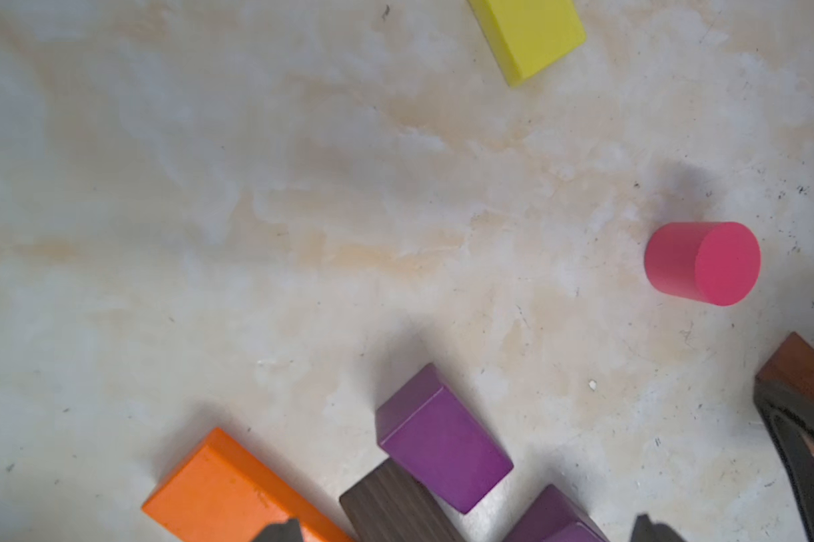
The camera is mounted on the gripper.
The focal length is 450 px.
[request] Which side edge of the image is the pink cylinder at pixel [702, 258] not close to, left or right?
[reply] Left
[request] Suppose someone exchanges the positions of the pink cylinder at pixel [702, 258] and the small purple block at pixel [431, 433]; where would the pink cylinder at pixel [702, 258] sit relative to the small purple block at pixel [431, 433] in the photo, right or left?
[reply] Left
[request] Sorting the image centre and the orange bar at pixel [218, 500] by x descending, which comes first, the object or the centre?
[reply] The centre
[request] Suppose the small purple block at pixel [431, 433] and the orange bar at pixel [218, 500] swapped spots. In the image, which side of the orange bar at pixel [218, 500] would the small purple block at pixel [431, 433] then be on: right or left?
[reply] Left
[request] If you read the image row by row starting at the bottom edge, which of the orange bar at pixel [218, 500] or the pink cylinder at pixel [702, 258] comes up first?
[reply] The orange bar
